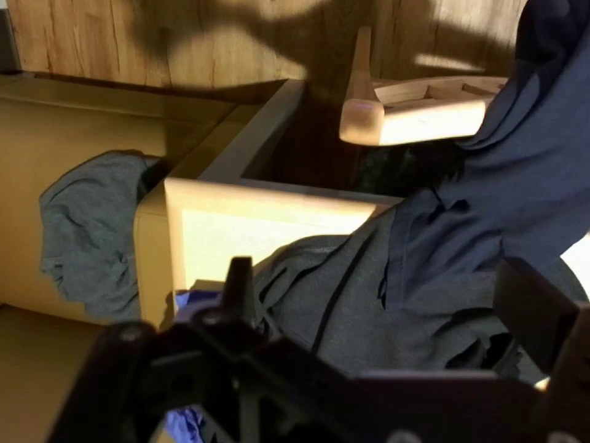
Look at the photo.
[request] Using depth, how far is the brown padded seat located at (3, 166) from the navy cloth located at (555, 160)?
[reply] 93.4 centimetres.
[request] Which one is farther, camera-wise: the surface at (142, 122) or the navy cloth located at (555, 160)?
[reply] The surface at (142, 122).
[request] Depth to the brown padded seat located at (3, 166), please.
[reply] 87.1 centimetres.
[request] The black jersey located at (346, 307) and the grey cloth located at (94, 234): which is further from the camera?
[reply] The grey cloth.
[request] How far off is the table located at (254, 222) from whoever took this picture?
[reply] 50.9 centimetres.
